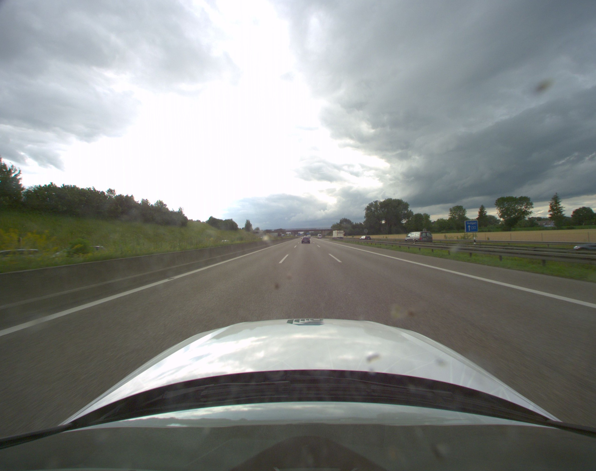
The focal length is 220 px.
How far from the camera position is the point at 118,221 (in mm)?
49490

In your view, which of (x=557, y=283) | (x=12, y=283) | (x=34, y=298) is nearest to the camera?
(x=12, y=283)

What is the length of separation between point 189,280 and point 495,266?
1334cm

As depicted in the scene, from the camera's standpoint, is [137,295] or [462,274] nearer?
[137,295]

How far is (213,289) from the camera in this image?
6659 millimetres

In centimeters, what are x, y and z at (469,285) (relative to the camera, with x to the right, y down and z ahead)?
(503, 151, 669)

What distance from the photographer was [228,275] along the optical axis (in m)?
9.09

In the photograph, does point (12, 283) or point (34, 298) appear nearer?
point (12, 283)

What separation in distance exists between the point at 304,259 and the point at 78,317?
36.9 ft

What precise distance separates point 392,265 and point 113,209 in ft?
193

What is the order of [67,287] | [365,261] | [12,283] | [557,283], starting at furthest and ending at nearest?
1. [365,261]
2. [557,283]
3. [67,287]
4. [12,283]

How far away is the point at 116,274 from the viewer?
6.84 meters

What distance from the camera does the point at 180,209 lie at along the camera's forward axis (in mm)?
76754

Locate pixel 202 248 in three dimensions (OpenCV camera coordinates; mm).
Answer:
(-6005, 880, 13453)

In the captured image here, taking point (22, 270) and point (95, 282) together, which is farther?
point (95, 282)

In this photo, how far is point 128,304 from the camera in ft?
17.6

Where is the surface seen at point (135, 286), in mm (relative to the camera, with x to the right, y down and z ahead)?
(-5480, 1696, 7336)

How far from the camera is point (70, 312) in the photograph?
15.6ft

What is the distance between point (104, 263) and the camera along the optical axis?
21.3 feet

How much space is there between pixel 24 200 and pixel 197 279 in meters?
45.7

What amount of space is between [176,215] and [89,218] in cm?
2892

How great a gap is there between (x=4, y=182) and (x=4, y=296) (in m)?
45.7

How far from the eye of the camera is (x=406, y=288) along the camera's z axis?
6.27 m
